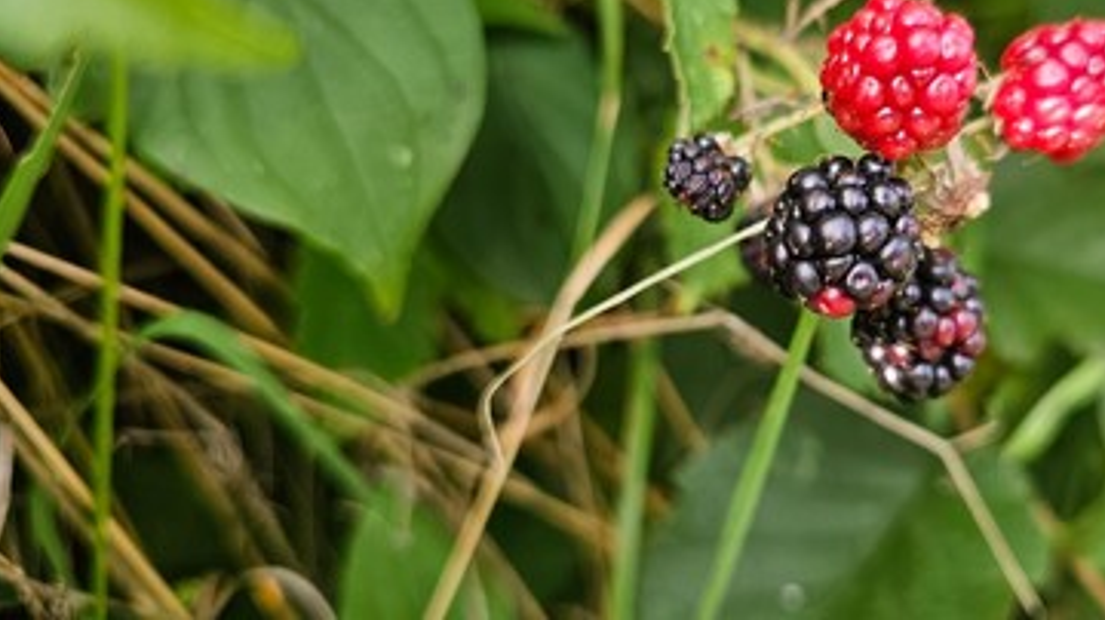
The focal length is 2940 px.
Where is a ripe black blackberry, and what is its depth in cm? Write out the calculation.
Pixel: (842, 234)
Opposite edges: (799, 299), (891, 164)
Span in the image = √((891 - 799)² + (299 - 164)²) = 163 px
Actual span ≈ 1.6 cm
Depth = focal length × actual span / span in the image = 2940 × 1.6 / 163 = 28.9 cm
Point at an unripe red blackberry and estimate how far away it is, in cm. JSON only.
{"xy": [900, 75], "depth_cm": 28.8}
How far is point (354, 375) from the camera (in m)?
0.39
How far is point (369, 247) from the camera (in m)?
0.33
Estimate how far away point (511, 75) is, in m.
0.40
